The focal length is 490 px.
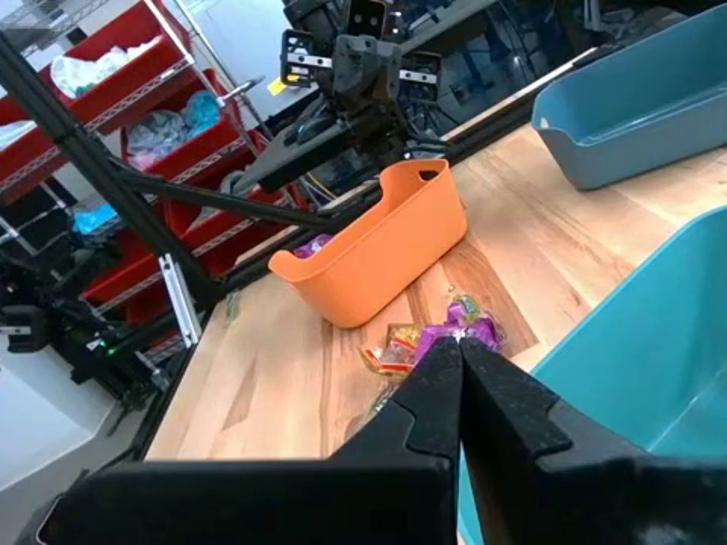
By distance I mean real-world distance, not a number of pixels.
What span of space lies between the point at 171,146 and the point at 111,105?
0.311 metres

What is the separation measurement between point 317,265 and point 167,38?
7.564 ft

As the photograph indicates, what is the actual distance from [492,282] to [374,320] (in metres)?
0.128

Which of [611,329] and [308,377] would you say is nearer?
[611,329]

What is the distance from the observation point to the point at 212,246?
266.7 cm

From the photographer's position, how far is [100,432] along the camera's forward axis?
2654mm

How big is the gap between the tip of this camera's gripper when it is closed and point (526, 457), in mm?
49

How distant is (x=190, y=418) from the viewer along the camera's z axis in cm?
54.9

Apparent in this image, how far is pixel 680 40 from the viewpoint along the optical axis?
0.453m

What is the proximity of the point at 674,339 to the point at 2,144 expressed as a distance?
2.889m

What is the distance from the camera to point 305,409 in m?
0.439

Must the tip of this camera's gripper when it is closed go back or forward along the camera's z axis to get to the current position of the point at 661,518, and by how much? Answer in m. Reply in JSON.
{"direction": "back", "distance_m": 0.074}

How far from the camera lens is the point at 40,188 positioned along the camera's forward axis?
2.707 meters

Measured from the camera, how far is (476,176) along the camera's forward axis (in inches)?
25.62

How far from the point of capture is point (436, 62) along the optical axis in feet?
1.892

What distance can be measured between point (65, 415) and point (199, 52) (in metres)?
1.988

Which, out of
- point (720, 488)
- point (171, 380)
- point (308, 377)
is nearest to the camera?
point (720, 488)

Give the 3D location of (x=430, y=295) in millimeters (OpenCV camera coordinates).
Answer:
(66, 23, 473)

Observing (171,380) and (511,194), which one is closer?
(511,194)

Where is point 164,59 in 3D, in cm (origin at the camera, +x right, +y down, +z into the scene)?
(-94.0, -101.5, 245.1)

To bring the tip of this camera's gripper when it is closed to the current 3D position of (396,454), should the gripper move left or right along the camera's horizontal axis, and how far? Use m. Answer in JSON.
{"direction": "left", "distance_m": 0.019}

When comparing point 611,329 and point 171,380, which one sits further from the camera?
point 171,380

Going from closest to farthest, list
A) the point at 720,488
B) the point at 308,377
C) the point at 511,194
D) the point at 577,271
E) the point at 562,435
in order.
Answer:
1. the point at 720,488
2. the point at 562,435
3. the point at 577,271
4. the point at 308,377
5. the point at 511,194

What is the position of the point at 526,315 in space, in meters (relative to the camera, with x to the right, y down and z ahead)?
(0.126, 0.033, 0.369)

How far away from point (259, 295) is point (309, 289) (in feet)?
0.927

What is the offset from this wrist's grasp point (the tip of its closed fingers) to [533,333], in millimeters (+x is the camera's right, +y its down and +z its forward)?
(102, 26, 241)

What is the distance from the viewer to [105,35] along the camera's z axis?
103.47 inches
